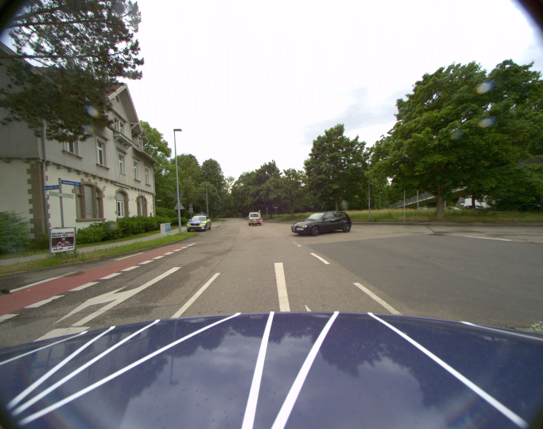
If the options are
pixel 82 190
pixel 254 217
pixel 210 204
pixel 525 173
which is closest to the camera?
pixel 82 190

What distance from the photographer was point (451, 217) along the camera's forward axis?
766 inches

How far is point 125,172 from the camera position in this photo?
18.6 meters

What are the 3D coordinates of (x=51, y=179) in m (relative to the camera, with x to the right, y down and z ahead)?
(-12.54, -2.11, 10.82)

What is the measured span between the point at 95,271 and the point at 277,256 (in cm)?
613

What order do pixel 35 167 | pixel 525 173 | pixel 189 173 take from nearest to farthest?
pixel 35 167 → pixel 525 173 → pixel 189 173

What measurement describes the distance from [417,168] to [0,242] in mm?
24358

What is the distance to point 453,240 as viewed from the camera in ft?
28.7

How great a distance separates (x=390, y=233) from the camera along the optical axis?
1183cm

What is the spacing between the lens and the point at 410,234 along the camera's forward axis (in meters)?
10.8

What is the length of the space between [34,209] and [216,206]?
44383mm

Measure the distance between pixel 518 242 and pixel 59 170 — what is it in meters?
23.1

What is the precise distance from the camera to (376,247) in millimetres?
7847

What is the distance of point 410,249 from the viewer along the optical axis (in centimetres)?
725

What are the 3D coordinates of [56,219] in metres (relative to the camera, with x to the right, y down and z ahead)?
(-12.46, 0.14, 10.98)

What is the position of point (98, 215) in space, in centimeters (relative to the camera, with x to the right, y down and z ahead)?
(-1359, -13, 1489)

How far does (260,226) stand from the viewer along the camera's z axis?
2390cm

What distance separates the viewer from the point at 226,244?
1030 centimetres

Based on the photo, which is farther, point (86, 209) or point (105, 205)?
point (105, 205)

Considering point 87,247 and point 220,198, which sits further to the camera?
point 220,198

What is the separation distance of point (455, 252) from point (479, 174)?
1465cm

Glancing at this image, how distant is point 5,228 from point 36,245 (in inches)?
54.6

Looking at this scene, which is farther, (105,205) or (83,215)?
(105,205)
